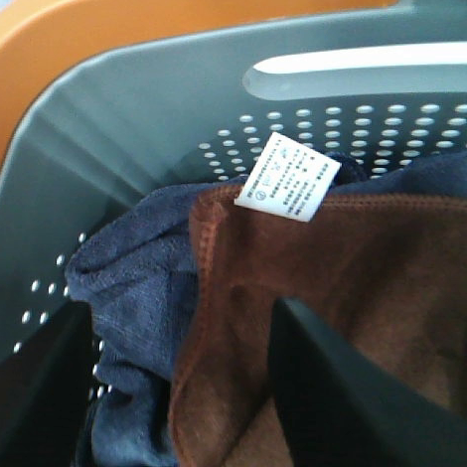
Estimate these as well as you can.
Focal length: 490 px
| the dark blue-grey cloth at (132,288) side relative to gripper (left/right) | left |
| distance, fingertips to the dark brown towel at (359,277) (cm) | 9 |
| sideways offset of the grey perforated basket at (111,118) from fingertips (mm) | left: 22 |
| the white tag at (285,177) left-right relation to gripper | right |
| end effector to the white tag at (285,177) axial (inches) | 3 |
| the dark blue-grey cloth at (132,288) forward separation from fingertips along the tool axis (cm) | 6 |
